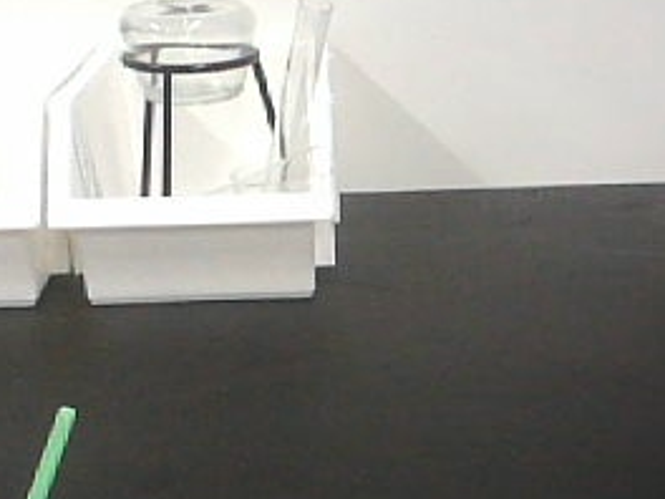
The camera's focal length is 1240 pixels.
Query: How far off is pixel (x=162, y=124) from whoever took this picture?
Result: About 71.6 cm.
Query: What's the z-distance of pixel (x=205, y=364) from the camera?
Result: About 63.5 cm.
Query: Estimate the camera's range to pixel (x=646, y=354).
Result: About 63.2 cm.
